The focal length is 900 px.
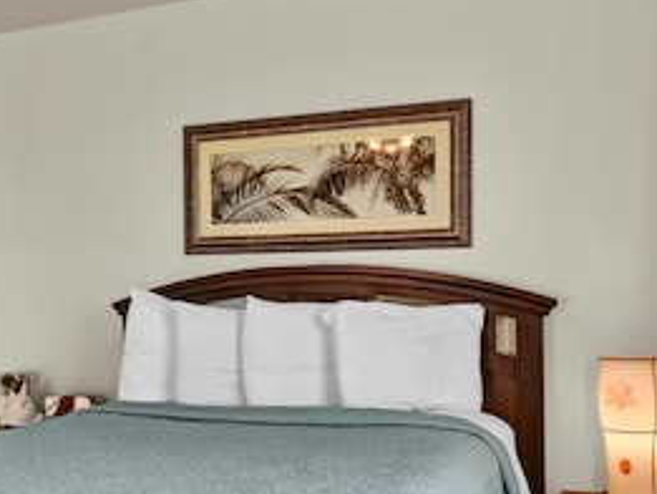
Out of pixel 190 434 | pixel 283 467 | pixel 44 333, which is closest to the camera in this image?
pixel 283 467

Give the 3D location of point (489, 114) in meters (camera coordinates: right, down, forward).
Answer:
(0.58, -0.49, 3.65)

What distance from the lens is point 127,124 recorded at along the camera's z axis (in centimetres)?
406

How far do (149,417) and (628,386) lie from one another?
61.9 inches

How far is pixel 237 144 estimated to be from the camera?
3892mm

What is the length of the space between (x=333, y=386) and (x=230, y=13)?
1.69 m

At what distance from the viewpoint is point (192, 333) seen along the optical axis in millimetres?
3448

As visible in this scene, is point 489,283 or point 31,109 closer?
point 489,283

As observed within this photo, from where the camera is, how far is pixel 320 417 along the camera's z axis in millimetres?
2947

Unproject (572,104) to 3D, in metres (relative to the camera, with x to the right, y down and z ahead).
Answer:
(0.85, -0.51, 3.56)

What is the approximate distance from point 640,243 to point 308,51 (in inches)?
57.4

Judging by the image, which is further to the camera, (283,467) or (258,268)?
(258,268)

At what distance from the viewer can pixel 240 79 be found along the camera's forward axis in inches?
154

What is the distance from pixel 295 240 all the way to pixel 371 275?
1.22 ft

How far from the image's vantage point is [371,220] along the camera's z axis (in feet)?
12.2

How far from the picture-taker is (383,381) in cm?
322

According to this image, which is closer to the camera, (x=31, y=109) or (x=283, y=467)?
(x=283, y=467)

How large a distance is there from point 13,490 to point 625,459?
6.79 feet

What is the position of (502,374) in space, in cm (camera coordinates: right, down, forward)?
(61, 47, 347)

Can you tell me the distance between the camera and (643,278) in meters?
3.46

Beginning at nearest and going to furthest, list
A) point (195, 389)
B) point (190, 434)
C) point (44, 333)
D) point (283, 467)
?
point (283, 467), point (190, 434), point (195, 389), point (44, 333)

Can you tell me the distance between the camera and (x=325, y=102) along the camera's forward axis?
3.82 metres

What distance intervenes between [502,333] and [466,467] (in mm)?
1145
